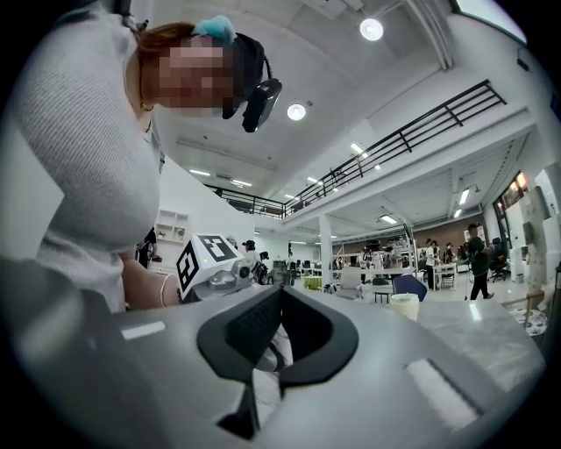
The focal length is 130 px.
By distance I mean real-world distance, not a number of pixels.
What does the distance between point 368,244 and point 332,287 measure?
1.198 m

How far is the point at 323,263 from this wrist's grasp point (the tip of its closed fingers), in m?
3.781

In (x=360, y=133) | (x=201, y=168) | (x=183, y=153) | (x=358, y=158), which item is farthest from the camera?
(x=201, y=168)

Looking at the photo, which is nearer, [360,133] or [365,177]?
[365,177]

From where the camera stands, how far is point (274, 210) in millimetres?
6263

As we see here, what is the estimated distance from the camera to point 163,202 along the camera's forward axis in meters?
2.420

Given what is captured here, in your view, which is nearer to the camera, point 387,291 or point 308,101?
point 387,291

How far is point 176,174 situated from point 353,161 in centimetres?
489.9

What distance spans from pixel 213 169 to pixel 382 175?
7929 millimetres

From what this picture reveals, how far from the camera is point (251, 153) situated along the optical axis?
587.8 cm

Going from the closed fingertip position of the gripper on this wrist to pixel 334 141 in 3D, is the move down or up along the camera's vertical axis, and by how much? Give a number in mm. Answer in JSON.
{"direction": "up", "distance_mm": 2766}

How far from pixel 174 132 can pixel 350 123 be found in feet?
23.034

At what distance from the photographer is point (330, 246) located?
11.744 ft

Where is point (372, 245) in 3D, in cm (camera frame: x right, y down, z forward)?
(190.1, 54.5, 249.1)

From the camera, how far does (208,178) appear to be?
24.793ft

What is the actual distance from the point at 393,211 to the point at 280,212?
4706 mm

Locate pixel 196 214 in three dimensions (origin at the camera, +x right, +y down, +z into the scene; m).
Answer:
(-2.090, -0.146, 2.852)

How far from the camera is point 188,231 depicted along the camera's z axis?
2.634m

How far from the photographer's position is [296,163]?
569.2cm

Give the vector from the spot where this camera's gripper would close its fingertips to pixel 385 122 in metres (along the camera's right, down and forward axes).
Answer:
(2.695, -2.655, 2.398)

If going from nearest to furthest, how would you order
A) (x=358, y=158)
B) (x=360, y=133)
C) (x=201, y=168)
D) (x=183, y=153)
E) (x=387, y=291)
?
(x=387, y=291), (x=358, y=158), (x=360, y=133), (x=183, y=153), (x=201, y=168)

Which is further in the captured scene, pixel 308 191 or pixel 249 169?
pixel 249 169

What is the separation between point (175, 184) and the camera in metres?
2.671

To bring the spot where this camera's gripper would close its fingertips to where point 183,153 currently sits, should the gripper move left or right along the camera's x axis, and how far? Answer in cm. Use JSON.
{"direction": "left", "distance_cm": 518.0}

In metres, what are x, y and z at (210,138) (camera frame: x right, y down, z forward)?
(-3.252, -3.676, 4.917)

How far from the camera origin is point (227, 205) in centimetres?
340.9

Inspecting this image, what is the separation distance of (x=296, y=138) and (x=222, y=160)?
3.996 meters
